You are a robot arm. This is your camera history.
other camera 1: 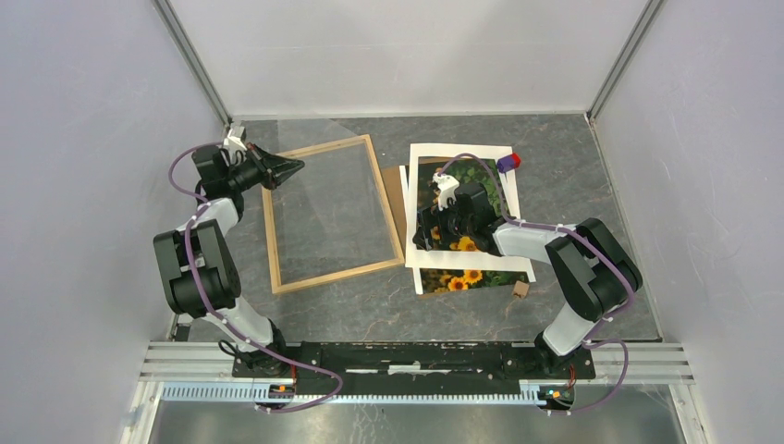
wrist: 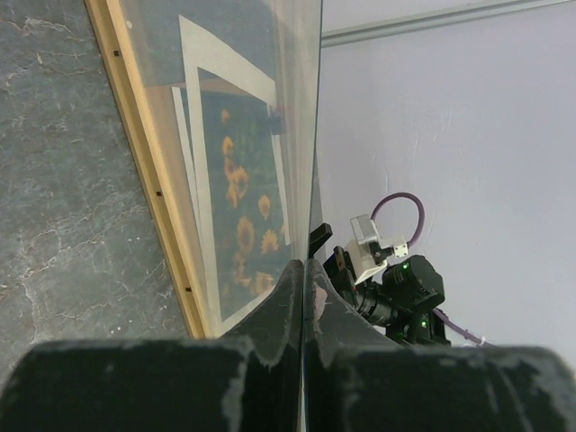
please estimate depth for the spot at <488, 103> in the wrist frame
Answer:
87.2 cm
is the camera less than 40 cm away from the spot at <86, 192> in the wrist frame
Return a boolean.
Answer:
true
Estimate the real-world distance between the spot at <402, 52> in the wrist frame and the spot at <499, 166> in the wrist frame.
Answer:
35.4 cm
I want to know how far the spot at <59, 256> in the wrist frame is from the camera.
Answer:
27.8 cm
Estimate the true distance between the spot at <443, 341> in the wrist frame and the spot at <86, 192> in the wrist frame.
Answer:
48.4 cm
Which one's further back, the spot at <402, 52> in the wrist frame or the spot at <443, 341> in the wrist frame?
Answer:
the spot at <402, 52> in the wrist frame
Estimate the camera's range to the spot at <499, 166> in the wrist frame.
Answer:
88.3 cm
